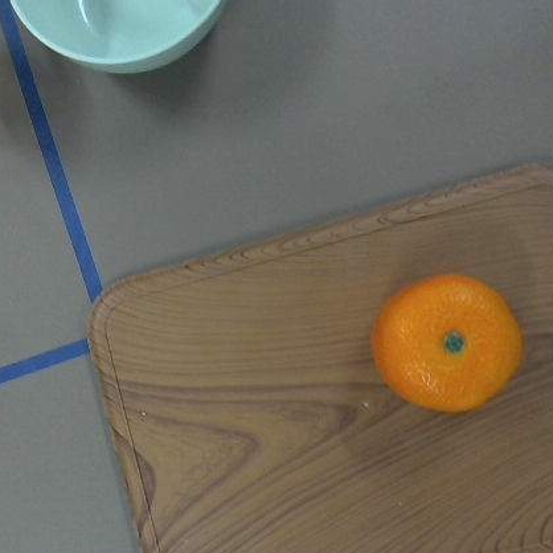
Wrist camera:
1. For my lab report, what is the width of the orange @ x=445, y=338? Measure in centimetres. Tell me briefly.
Roughly 6.8 cm.
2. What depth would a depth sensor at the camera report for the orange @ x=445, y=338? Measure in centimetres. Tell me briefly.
The depth is 29.4 cm.
